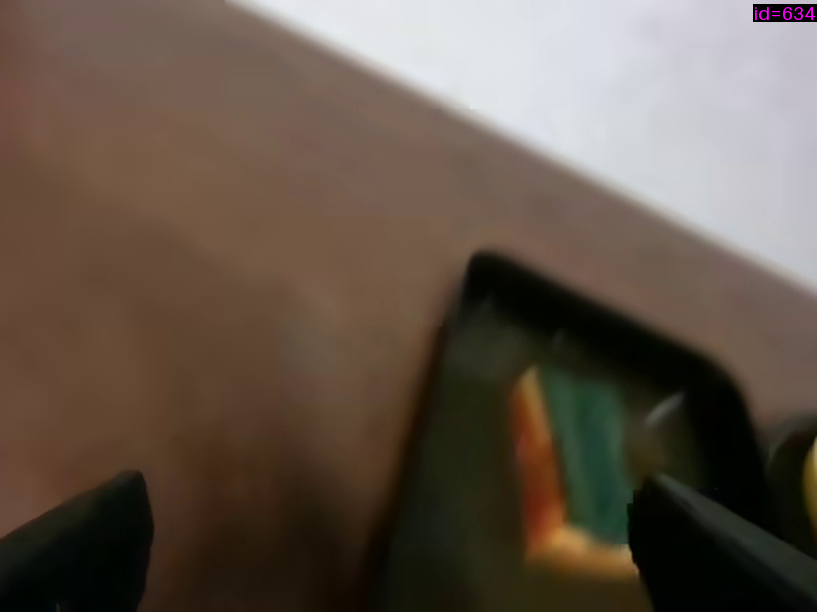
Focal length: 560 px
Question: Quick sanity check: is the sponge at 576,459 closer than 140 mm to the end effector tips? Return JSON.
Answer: {"result": false}

